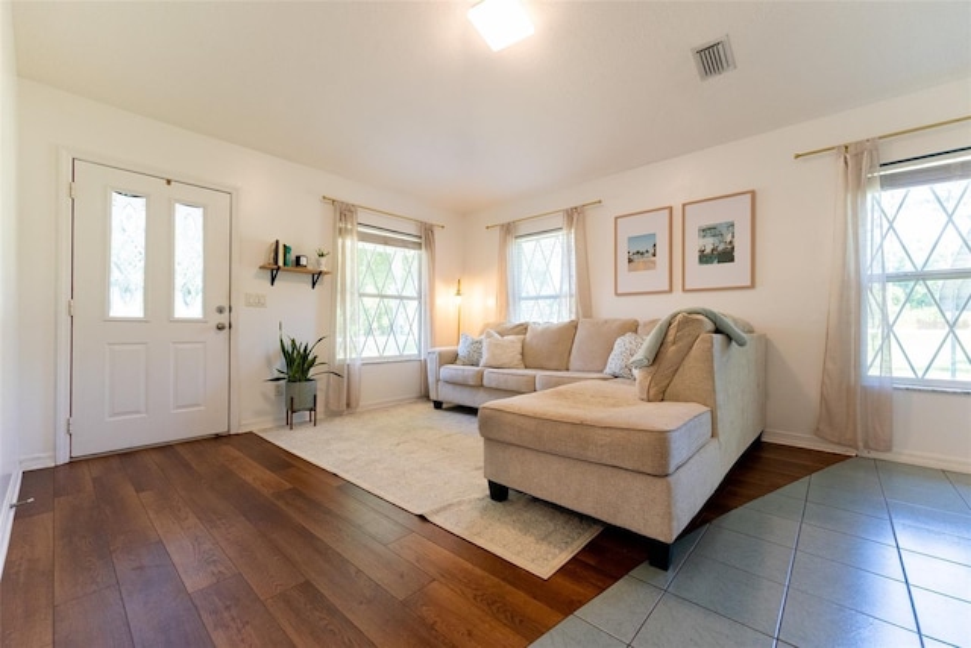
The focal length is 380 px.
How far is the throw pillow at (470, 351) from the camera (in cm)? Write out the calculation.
Edge pixels: (468, 334), (468, 365)
Real size: about 34.2 cm
Apparent size = 365 - 334 = 31 px
Depth = focal length * real size / apparent size = 380 * 34.2 / 31 = 419.2 cm
